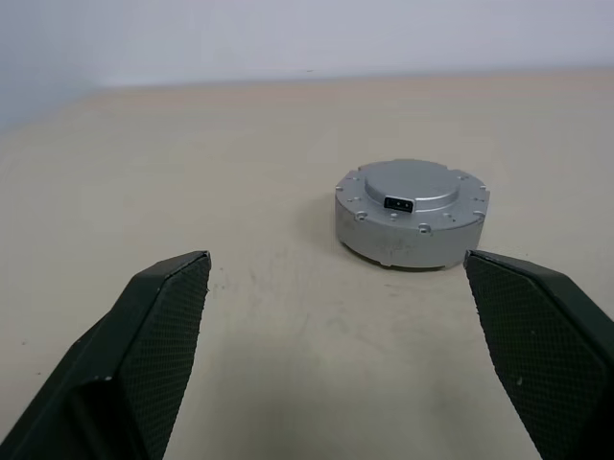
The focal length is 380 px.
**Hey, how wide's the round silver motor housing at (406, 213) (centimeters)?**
7.7 centimeters

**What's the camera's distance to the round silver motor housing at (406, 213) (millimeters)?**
191 millimeters

